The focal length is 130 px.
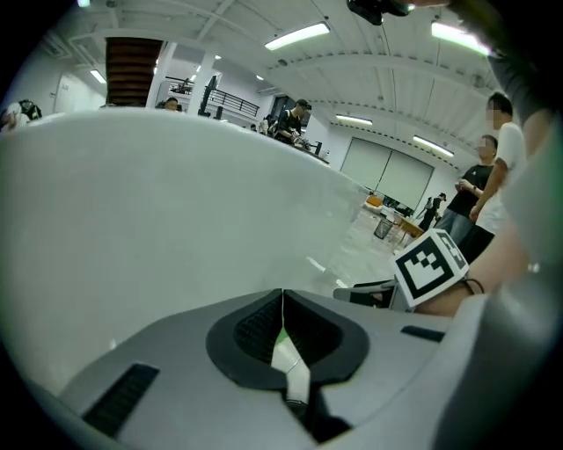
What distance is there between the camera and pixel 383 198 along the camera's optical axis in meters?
4.664

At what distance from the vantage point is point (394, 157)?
402.5cm

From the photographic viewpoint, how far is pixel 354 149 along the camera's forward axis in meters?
4.844

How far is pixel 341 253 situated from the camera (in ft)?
3.771

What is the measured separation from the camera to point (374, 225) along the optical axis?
2703 mm

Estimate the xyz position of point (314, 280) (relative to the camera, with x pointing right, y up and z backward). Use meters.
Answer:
(0.205, -0.341, -0.766)

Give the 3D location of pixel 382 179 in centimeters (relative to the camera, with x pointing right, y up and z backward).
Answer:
(416.2, 187.1, -454.4)

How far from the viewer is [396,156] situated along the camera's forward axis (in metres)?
3.964

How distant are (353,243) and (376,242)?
2.217 ft

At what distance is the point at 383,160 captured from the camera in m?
4.300

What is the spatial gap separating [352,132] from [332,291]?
254.89 inches

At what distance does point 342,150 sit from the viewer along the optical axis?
505.2 centimetres

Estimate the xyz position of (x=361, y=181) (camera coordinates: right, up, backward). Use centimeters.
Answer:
(343.1, 187.3, -504.6)

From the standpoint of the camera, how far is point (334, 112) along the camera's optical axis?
3690 mm

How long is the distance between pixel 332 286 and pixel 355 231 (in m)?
1.380

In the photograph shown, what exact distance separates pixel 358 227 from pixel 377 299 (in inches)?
91.14

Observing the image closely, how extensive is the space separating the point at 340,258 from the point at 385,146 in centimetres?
588.5
